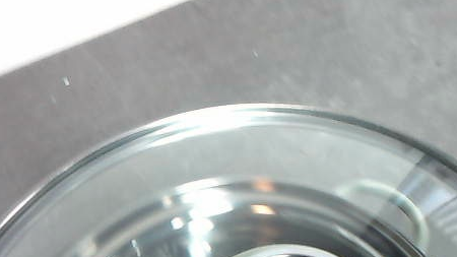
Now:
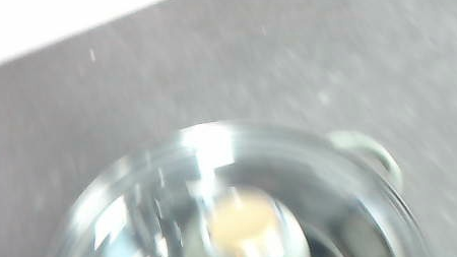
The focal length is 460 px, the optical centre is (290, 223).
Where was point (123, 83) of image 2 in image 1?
[100, 113]
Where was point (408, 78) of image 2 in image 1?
[414, 104]
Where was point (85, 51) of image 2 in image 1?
[58, 77]
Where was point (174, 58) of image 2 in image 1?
[157, 84]
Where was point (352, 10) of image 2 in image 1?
[350, 30]
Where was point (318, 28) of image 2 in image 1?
[314, 50]
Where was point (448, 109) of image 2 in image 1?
out of view
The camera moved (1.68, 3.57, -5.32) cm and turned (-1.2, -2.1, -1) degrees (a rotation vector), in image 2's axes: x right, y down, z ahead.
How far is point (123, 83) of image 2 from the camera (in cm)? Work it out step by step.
In image 1: (100, 113)
Lens distortion: small
Without the rotation = (100, 113) rotated by (1.2, 2.1, 1) degrees = (121, 101)
Shift in y = 101 − 83 = 18 px
Pixels from centre = 101 − 223 = -122 px
Depth = (focal length × move down − pixels from centre × move ahead) / shift = (460 × 3.57 − (-122) × (-5.32)) / 18 = (1642.2 − 649.04) / 18 = 993.16 / 18 = 55.2 cm
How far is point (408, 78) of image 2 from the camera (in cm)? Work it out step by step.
In image 1: (414, 104)
Lens distortion: small
Without the rotation = (414, 104) rotated by (1.2, 2.1, 1) degrees = (435, 95)
Shift in x = 435 − 408 = 27 px
Pixels from centre = 435 − 290 = 145 px
Depth = (focal length × move right − pixels from centre × move ahead) / shift = (460 × 1.68 − 145 × (-5.32)) / 27 = (772.8 − (-771.4)) / 27 = 1544.2 / 27 = 57.2 cm
